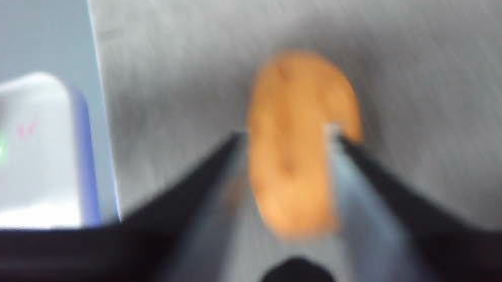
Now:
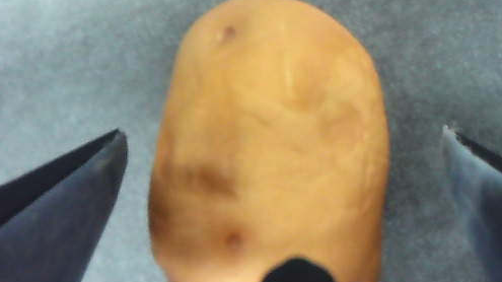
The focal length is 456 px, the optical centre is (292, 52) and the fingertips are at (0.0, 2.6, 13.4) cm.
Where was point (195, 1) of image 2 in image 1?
[256, 57]
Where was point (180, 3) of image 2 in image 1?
[247, 58]
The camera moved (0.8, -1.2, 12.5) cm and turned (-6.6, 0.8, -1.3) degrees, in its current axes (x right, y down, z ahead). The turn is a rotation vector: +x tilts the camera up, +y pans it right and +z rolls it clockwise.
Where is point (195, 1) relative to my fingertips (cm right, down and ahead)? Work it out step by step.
Same point in image 1: (256, 57)
Lens distortion: small
Corrected for the turn = (256, 57) rotated by (6.6, -0.8, 1.3) degrees = (250, 3)
Disparity in x = 250 − 195 = 55 px
Pixels from centre = 250 − 292 = -42 px
Depth = (focal length × move right − pixels from centre × move ahead) / disparity = (456 × 0.8 − (-42) × 12.5) / 55 = (364.8 − (-525)) / 55 = 889.8 / 55 = 16.2 cm
Right of the camera = (x − centre x) × depth / focal length = (195 − 292) × 16.2 / 456 = -3.4 cm
Down from the camera = (y − centre y) × depth / focal length = (1 − 52) × 16.2 / 456 = -1.8 cm
From the fingertips = (right, down, depth) − fingertips = (-3.4, -1.8, 16.2) − (0.0, 2.6, 13.4) = (-3.4, -4.4, 2.8) cm
Would closing now pinch that exact spot? no
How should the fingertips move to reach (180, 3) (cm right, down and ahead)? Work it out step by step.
Same point in image 1: (247, 58)
Lens distortion: small
Corrected for the turn = (247, 58) rotated by (6.6, -0.8, 1.3) degrees = (241, 4)
Disparity in x = 241 − 180 = 61 px
Pixels from centre = 241 − 292 = -51 px
Depth = (focal length × move right − pixels from centre × move ahead) / disparity = (456 × 0.8 − (-51) × 12.5) / 61 = (364.8 − (-637.5)) / 61 = 1002.3 / 61 = 16.4 cm
Right of the camera = (x − centre x) × depth / focal length = (180 − 292) × 16.4 / 456 = -4.0 cm
Down from the camera = (y − centre y) × depth / focal length = (3 − 52) × 16.4 / 456 = -1.8 cm
From the fingertips = (right, down, depth) − fingertips = (-4.0, -1.8, 16.4) − (0.0, 2.6, 13.4) = (-4.0, -4.4, 3.0) cm
Would closing now pinch that exact spot? no
